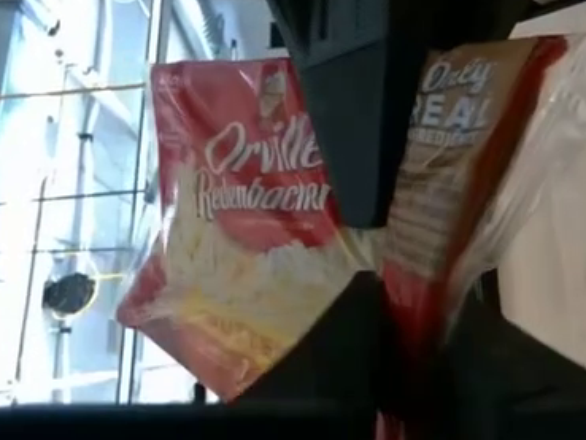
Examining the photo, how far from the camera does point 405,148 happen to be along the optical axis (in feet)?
0.319

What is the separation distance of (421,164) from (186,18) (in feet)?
16.084

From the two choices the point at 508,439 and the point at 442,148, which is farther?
the point at 442,148

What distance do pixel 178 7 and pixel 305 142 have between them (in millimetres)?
4867

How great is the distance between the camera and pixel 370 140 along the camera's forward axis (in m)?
0.099

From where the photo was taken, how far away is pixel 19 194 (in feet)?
10.955

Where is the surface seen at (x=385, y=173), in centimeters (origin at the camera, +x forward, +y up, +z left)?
(9.8, 0.9, -1.8)

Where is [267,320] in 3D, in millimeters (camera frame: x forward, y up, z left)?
(138, -26, 6)

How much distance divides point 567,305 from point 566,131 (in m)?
0.361

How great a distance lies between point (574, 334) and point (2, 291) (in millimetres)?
3427

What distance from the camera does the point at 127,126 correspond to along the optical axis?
4112mm

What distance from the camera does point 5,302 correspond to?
3.222 meters

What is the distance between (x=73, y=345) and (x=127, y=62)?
2.187 metres

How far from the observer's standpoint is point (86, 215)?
3755mm

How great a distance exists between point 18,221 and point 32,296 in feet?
1.514

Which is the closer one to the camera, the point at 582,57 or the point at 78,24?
the point at 582,57

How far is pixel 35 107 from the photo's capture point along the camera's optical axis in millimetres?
3502

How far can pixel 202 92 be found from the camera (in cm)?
16.4

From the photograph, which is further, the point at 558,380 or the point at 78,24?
the point at 78,24

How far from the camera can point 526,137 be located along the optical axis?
8.1 cm

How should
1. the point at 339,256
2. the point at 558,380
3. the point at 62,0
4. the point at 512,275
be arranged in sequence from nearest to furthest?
1. the point at 558,380
2. the point at 339,256
3. the point at 512,275
4. the point at 62,0

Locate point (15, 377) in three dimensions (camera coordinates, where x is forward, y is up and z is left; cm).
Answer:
(321.9, -90.8, 159.3)

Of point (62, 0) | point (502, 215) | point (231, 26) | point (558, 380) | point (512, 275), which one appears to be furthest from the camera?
point (231, 26)
